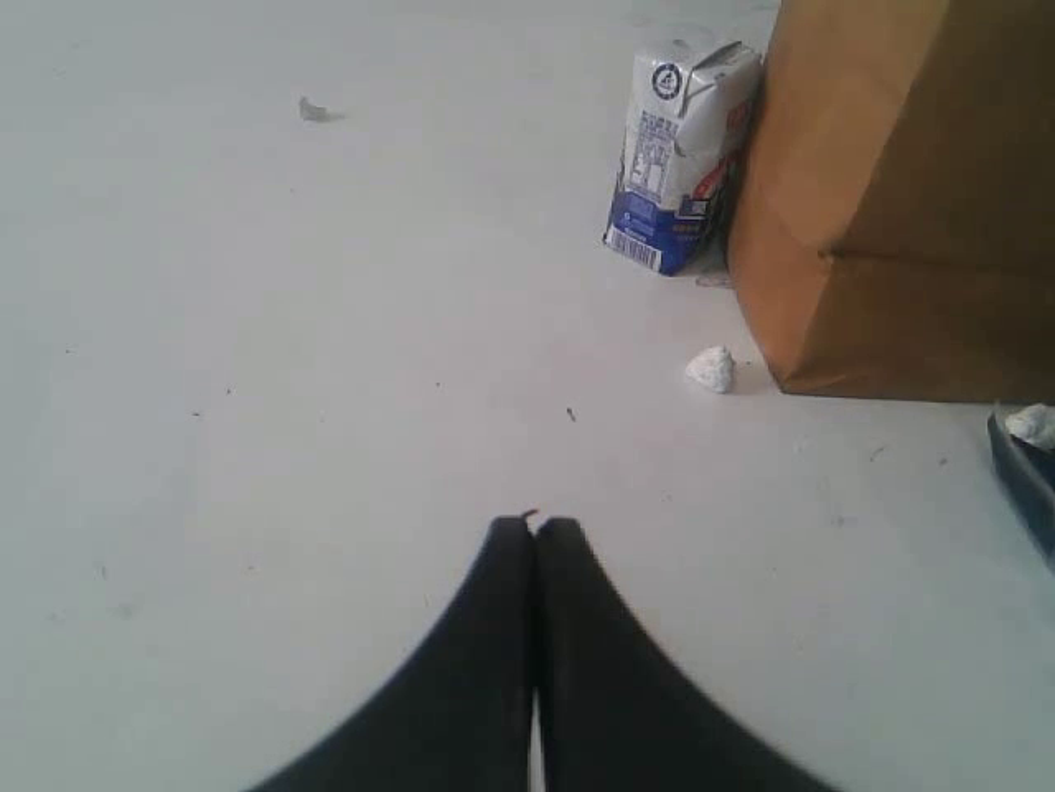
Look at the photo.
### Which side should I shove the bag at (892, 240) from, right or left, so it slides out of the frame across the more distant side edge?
Right.

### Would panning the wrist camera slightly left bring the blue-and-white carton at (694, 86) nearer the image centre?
No.

